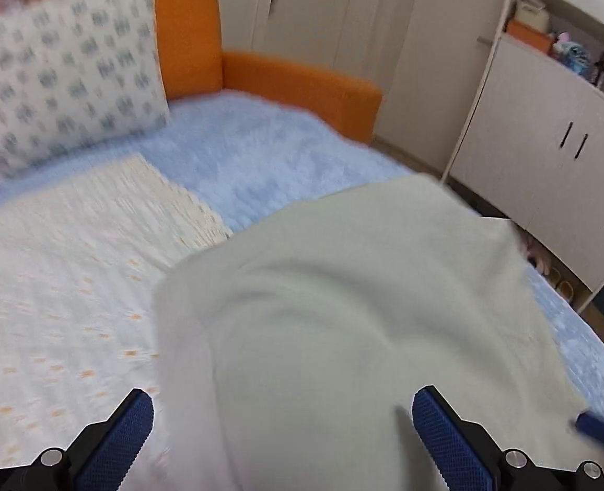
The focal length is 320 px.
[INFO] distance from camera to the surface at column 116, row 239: 314 mm.
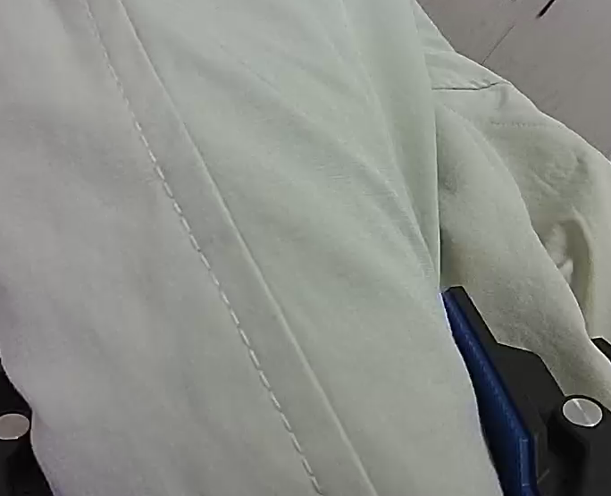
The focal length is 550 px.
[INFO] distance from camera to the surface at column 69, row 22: 95 mm.
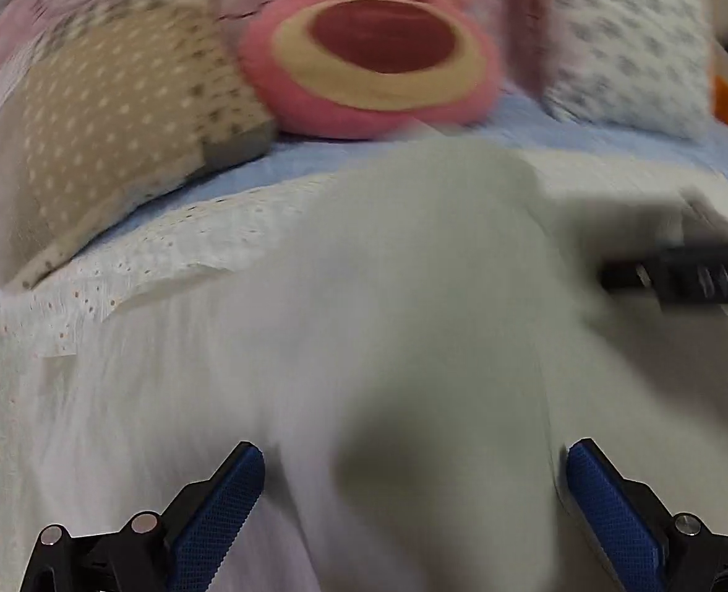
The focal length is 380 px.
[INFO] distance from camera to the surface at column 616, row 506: 66 mm.
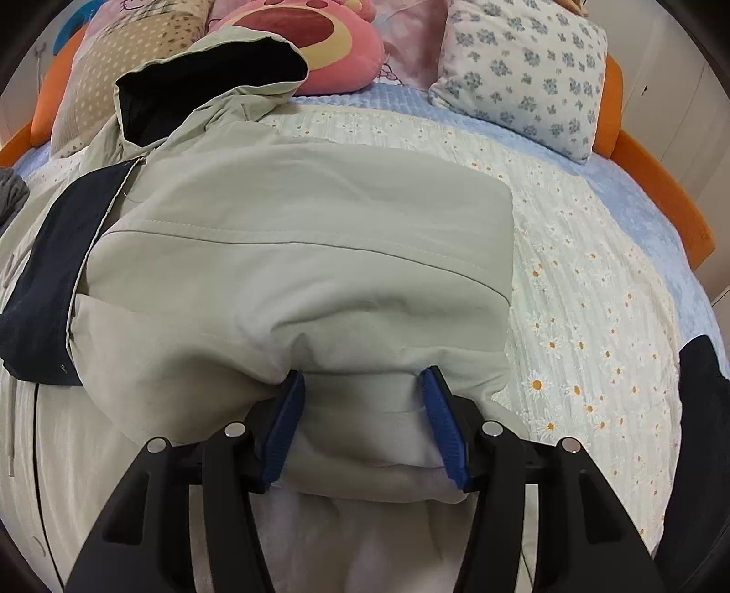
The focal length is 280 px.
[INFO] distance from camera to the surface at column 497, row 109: 405 mm.
